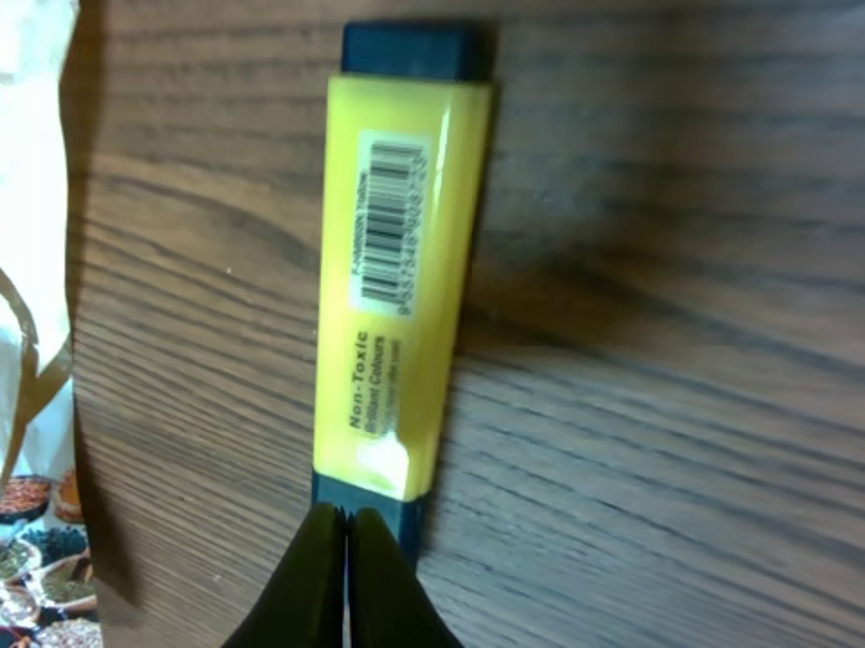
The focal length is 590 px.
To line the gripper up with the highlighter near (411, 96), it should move 1 cm right and 7 cm up.
